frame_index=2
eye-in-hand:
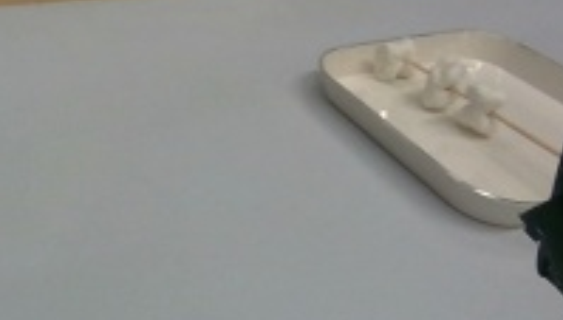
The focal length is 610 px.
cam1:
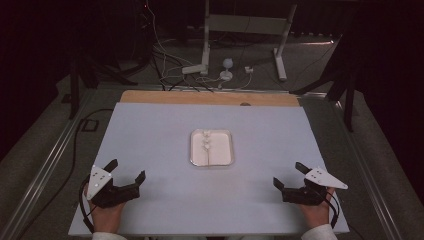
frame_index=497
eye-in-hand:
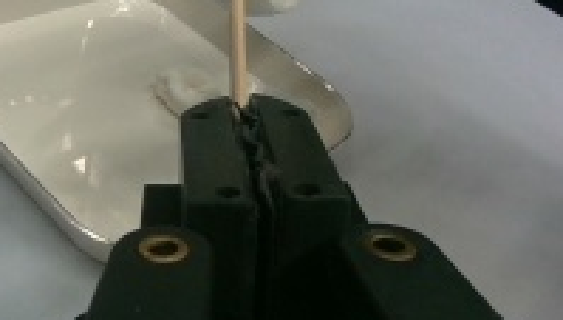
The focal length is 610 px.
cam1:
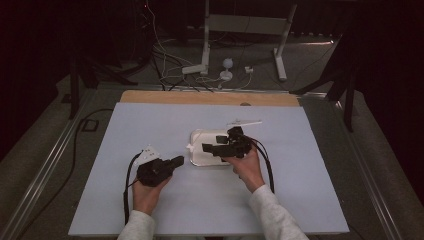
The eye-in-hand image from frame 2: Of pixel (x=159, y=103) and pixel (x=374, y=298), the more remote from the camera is pixel (x=159, y=103).
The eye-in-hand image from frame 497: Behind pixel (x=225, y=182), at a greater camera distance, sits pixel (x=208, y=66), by 21 cm.
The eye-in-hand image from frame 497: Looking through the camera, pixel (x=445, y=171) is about 31 cm away.
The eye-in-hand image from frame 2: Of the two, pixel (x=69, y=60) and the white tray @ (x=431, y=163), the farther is pixel (x=69, y=60).
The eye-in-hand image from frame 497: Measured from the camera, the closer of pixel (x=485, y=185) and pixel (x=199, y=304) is pixel (x=199, y=304).
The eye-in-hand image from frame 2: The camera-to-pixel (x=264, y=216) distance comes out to 26 cm.
